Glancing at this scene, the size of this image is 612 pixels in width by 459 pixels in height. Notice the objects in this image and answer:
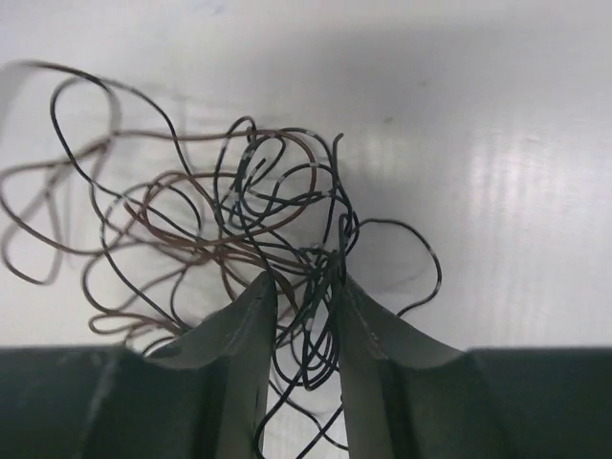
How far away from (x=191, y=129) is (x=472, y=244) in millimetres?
120

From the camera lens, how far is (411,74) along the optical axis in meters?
0.128

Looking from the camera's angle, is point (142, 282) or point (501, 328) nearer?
point (501, 328)

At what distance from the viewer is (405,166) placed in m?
0.135

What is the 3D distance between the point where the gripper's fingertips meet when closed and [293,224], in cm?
2.2

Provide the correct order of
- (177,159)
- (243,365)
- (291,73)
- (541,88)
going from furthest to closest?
(177,159) > (291,73) > (541,88) > (243,365)

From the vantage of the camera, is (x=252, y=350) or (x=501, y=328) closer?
(x=252, y=350)

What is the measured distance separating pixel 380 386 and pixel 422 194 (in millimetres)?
90

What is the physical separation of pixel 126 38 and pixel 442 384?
17.5cm

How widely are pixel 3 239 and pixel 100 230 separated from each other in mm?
67

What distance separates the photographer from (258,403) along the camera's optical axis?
10.1 centimetres

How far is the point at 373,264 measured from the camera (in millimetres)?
147

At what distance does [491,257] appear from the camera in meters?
0.134

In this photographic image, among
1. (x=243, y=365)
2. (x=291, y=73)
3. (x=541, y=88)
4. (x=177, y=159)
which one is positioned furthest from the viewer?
(x=177, y=159)

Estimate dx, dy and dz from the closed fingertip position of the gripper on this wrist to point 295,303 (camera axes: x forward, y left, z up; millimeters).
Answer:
(9, 3, -12)

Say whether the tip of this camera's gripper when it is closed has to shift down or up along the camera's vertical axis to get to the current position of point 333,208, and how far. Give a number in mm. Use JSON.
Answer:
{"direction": "up", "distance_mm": 28}

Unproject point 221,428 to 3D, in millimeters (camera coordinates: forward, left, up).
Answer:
(61, 14, -32)

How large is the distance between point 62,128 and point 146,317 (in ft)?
0.321

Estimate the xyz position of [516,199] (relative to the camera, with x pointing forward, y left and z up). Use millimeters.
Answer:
(128, -72, 12)

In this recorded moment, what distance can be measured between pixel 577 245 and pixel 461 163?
0.047 meters

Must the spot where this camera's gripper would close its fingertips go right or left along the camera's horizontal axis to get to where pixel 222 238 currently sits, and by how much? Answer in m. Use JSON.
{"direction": "left", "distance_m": 0.035}

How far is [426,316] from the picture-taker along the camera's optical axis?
0.476 feet

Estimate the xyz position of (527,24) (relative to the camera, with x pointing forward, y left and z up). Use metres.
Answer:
(0.116, -0.069, 0.066)

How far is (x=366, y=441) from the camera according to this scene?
7.7cm

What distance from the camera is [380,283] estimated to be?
148 mm

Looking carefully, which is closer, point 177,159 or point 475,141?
point 475,141

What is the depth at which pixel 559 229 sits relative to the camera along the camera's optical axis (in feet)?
0.413
